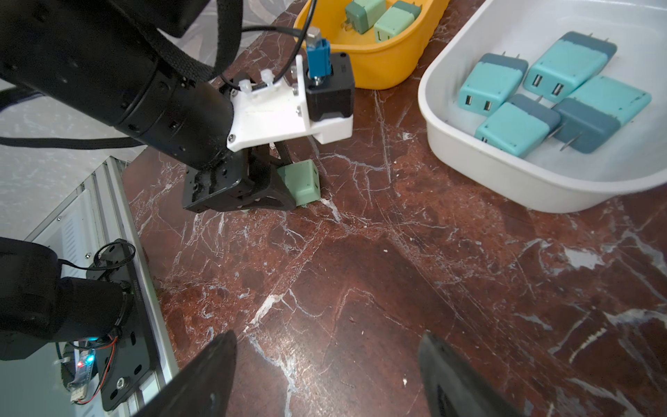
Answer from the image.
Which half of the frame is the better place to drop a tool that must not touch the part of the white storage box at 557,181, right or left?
left

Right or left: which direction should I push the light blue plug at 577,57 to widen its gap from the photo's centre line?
right

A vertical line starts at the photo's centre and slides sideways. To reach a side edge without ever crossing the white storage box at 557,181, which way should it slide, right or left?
left

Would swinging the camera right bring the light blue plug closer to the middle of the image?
yes

